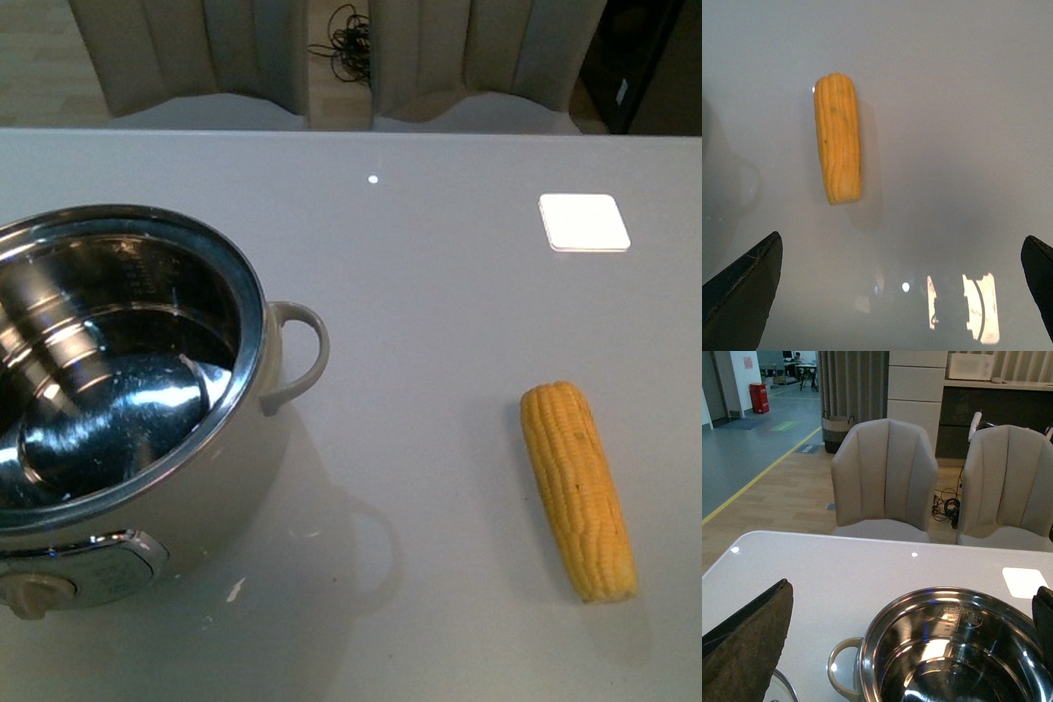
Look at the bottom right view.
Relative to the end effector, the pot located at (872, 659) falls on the left.
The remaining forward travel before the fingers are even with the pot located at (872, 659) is 5.4 inches.
